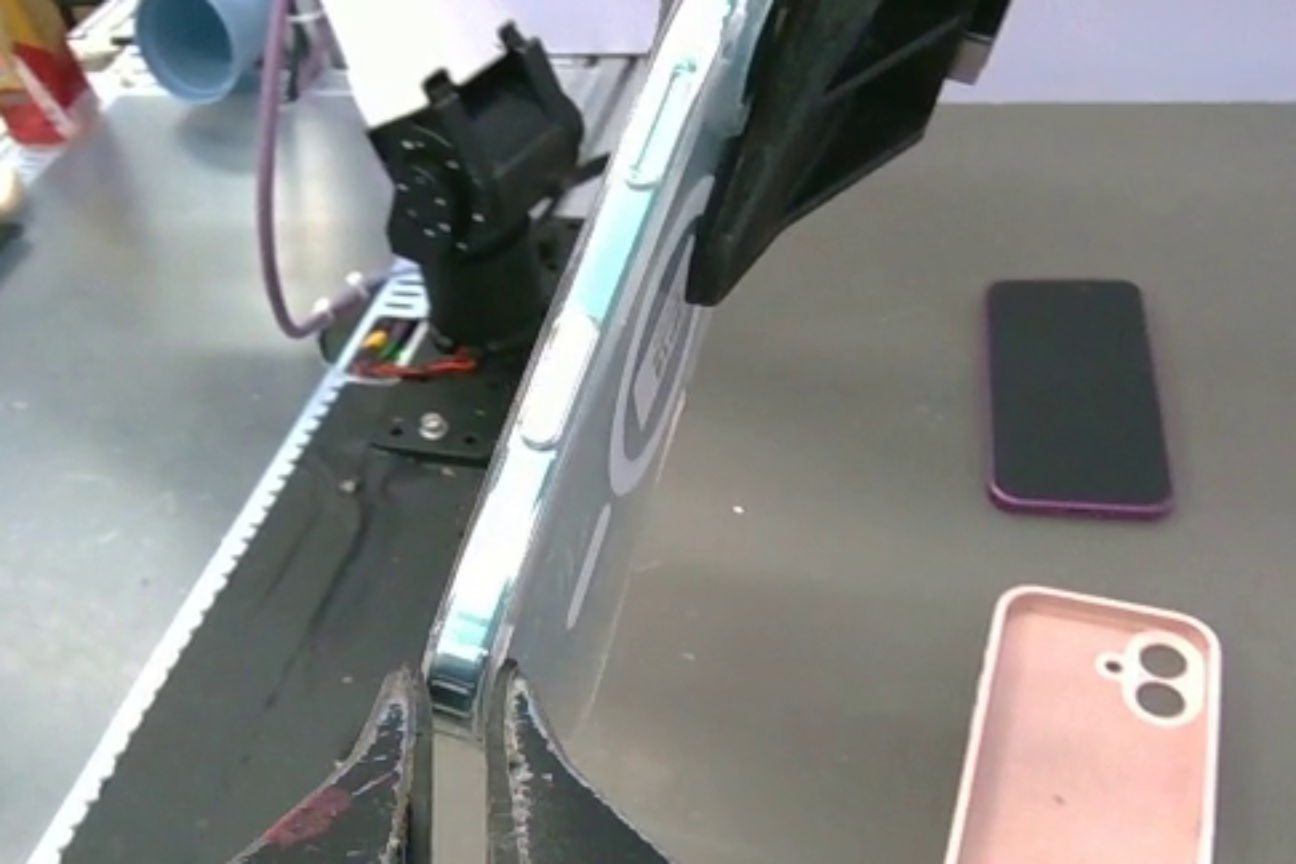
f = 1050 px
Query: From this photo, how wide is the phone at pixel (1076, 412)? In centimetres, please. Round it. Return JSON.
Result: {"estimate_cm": 7}
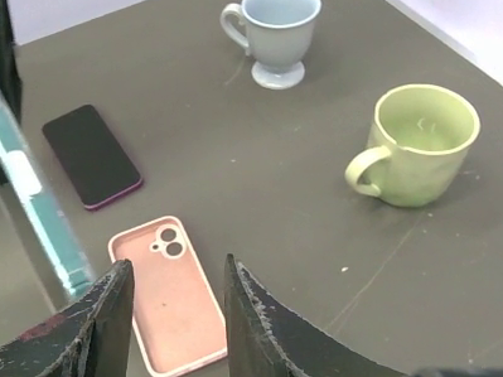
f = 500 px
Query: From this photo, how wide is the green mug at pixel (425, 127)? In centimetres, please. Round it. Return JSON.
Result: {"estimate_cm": 8}
